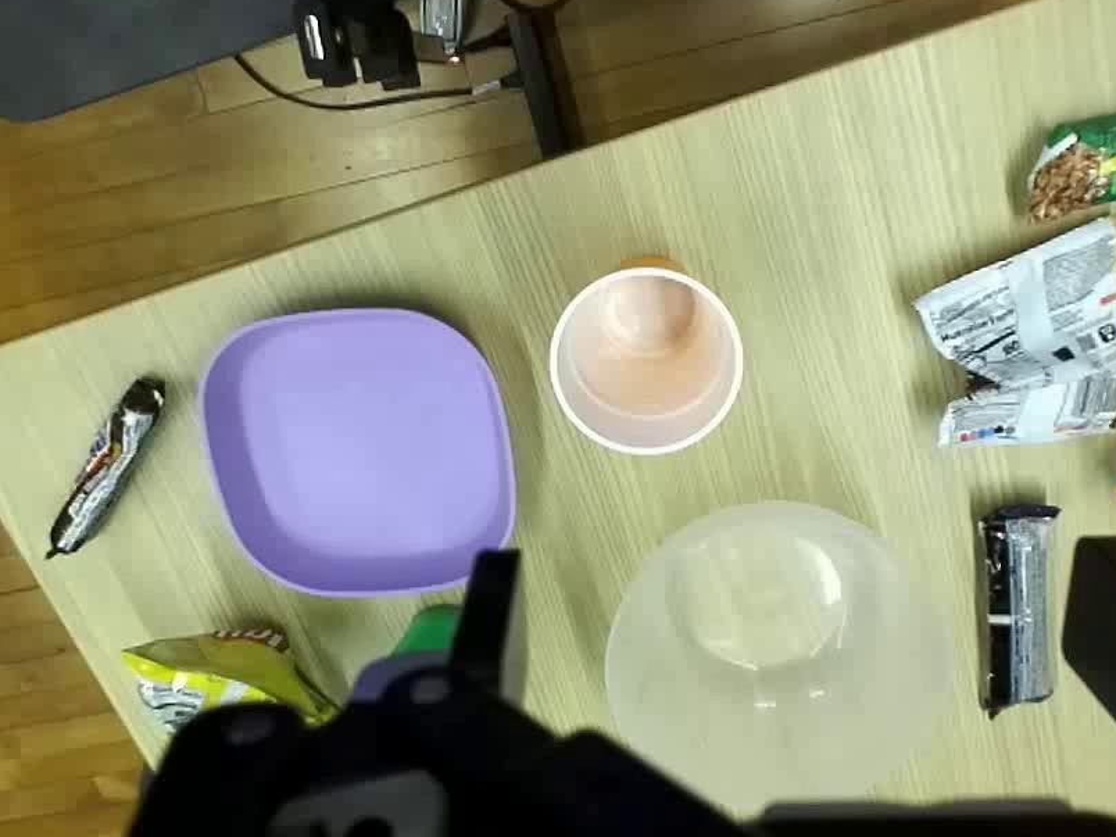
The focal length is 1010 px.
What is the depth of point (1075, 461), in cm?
61.9
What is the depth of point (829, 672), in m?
0.675
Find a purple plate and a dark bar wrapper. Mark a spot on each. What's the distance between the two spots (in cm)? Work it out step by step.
Purple plate: pixel (354, 417), depth ≈ 62.6 cm
Dark bar wrapper: pixel (120, 437), depth ≈ 61.1 cm
Gap across the image ≈ 13.8 cm
Depth gap = 62.6 - 61.1 = 1.5 cm
Straight-line distance = √(gap across the image² + depth gap²) = √(13.8² + 1.5²) = 13.9 cm
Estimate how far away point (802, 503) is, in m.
0.579
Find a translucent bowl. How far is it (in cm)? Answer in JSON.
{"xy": [773, 653], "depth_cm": 68.3}
